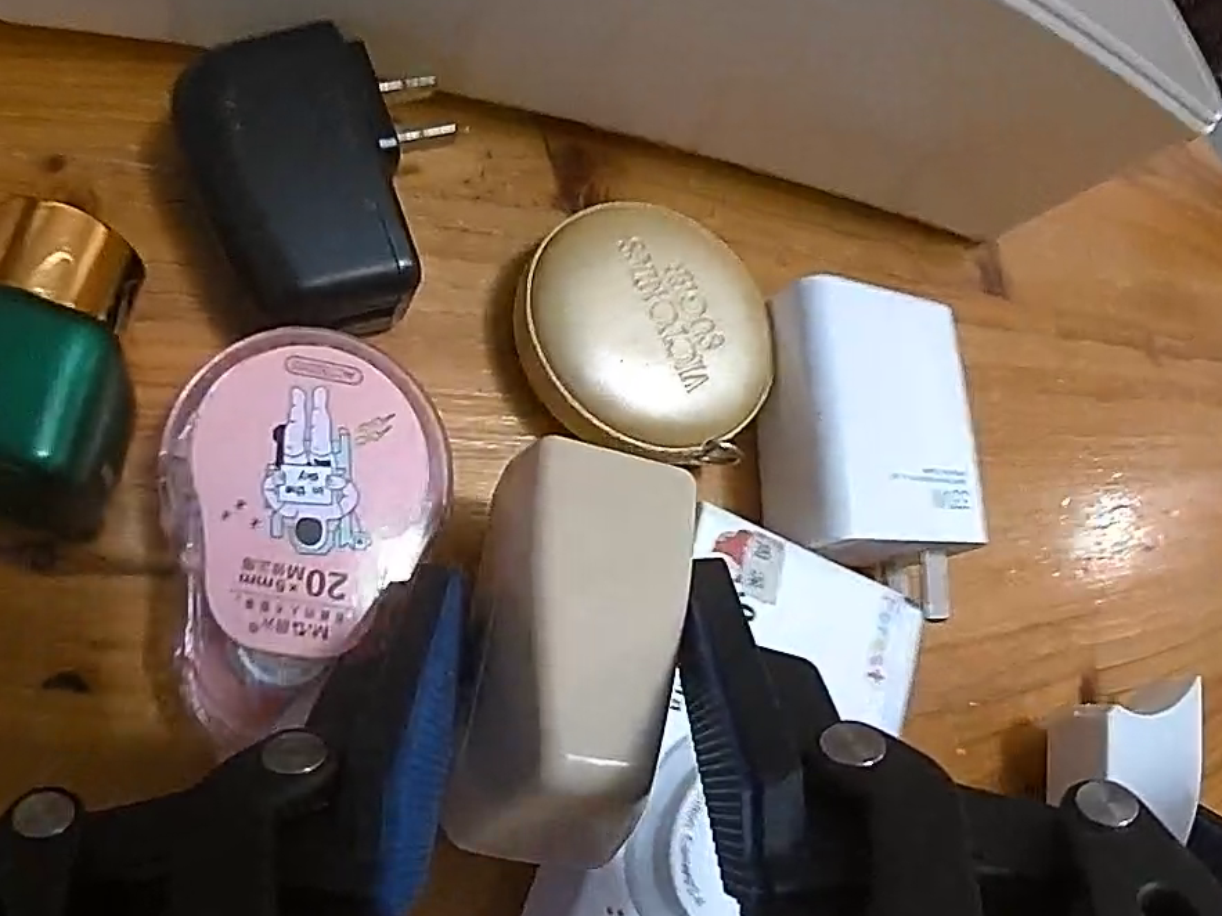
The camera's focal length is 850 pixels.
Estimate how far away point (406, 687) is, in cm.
8.6
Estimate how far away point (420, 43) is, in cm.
15.8
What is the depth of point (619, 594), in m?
0.107
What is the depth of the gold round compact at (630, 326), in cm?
16.7
